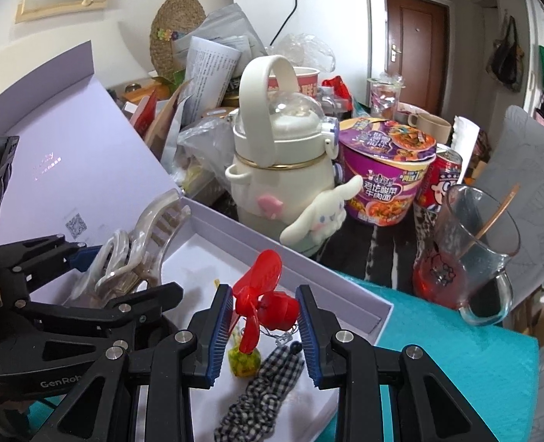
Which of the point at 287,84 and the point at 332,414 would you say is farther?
the point at 287,84

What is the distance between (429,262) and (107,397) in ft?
0.778

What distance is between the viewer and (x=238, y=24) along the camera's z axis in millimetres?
298

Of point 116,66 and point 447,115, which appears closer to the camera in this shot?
point 116,66

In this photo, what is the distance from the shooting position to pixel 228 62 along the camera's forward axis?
12.06 inches

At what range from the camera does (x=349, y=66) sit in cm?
61.3

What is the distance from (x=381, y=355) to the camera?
68mm

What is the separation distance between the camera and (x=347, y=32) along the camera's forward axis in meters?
0.537

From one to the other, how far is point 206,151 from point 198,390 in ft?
0.690

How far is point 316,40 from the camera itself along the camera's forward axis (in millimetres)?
398

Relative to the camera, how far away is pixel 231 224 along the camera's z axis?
204 millimetres

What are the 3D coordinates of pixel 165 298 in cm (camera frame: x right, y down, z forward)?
(-6.7, 4.9, 13.3)

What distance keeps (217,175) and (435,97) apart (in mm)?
3701

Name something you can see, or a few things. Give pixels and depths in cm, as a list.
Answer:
- red fan [265, 297]: 9.9 cm
- scrunchie [261, 393]: 12.8 cm

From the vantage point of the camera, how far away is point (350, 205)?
29.1 centimetres

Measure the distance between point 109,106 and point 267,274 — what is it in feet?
0.874

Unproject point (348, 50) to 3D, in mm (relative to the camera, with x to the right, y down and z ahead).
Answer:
(247, -539, 578)
